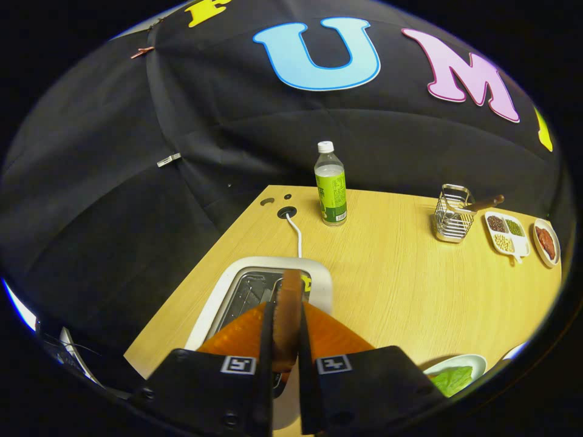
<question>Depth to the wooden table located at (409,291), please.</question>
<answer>28.3 cm</answer>
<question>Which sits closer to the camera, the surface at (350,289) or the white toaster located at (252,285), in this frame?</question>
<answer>the white toaster located at (252,285)</answer>
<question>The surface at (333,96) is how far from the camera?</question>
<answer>42.6 cm</answer>
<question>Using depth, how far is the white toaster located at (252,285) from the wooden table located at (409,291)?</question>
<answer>27.4 cm</answer>
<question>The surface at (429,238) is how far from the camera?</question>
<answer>36.4 cm</answer>
